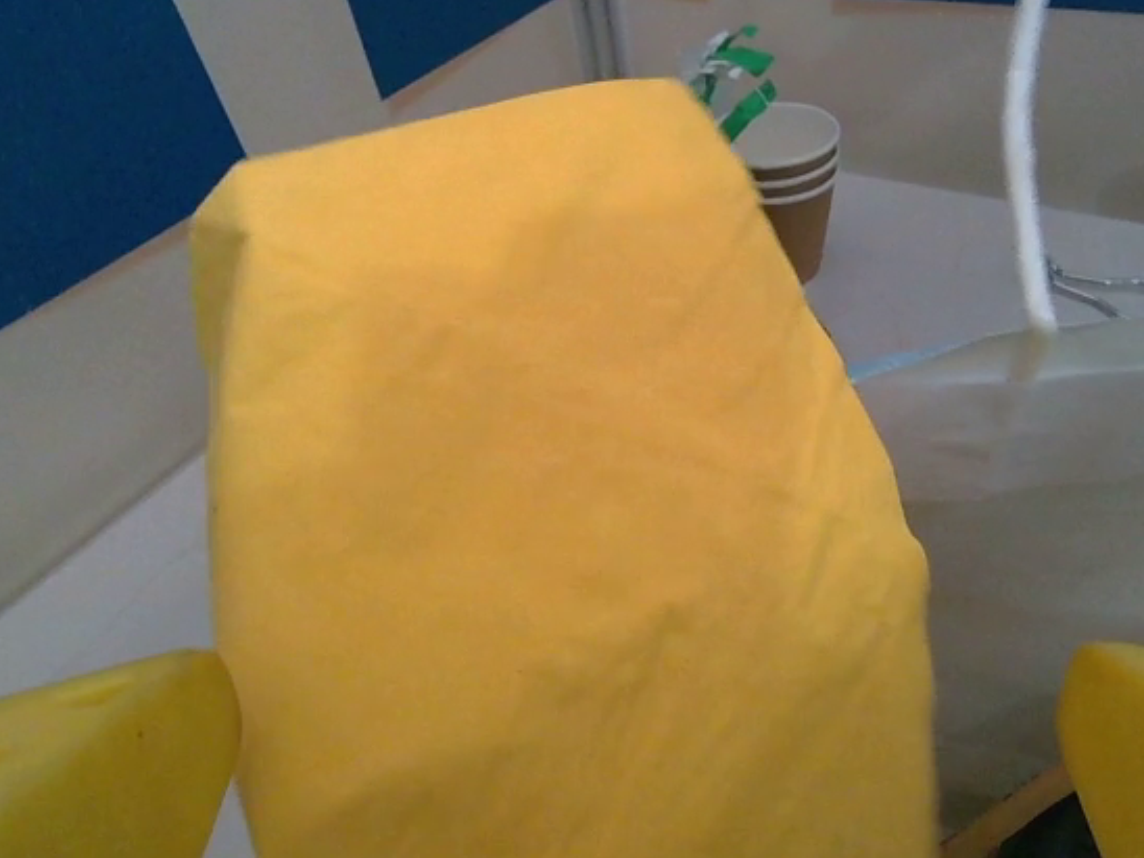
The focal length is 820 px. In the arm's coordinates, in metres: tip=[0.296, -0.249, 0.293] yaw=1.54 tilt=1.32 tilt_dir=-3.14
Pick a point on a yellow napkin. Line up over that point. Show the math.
Yellow napkin: at (547, 514)
Going straight down, the gripper lands at: (663, 757)
Gap right in the image ≈ -0.012 m
Gap up in the image ≈ 0.024 m
Image right, in the arm's axes = (cos(yaw), sin(yaw)) = (cos(1.54), sin(1.54)) = (0.031, 1.000)
Image up, in the arm's axes = (-sin(yaw), cos(yaw)) = (-1.000, 0.031)
Move = gap right × image right + gap up × image up = -0.012 × (0.031, 1.000) + 0.024 × (-1.000, 0.031) = (-0.024, -0.011) m
New position = tip + move = (0.296, -0.249) + (-0.024, -0.011) = (0.272, -0.260) m
Length of the move = √((-0.024)² + (-0.011)²) = 0.026 m
Lined up before moving (within 0.02 m)? 0.026 ≥ 0.02, so no
